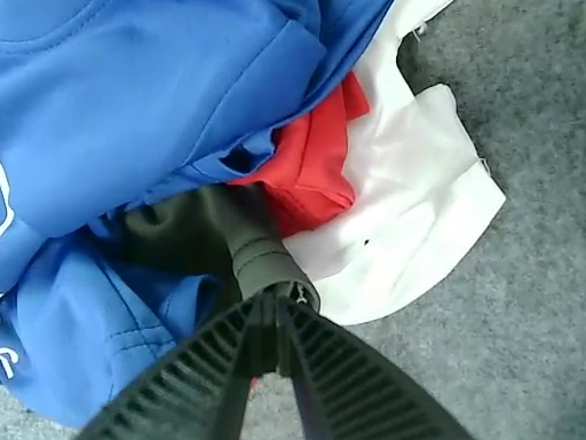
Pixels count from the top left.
[INFO] depth to the spot at (436,110): 0.206 meters
[INFO] the spot at (374,297) depth value: 0.234 meters
[INFO] distance from the spot at (563,143) to the spot at (246,272): 0.150 meters
[INFO] depth reading for the spot at (563,143): 0.224 meters
[INFO] the spot at (131,329) z distance from camera: 0.172 meters
[INFO] d(the spot at (374,297), the spot at (584,131)): 0.115 meters
[INFO] estimated 3D distance, the spot at (131,329) to the spot at (119,28): 0.099 meters
[INFO] lens-to-spot at (119,28) distance: 0.173 meters
